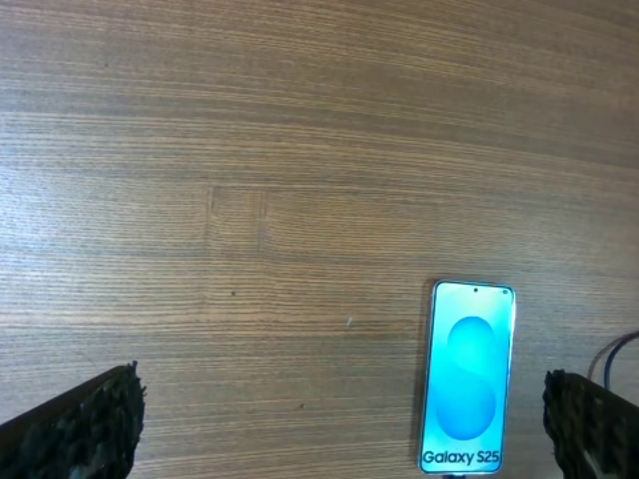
Prompt: remaining fingertip advance to the phone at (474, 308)?
Response: 20.8 cm

Prompt: How far left/right must the TCP travel to sit in line with the phone?
Response: 9.5 cm right

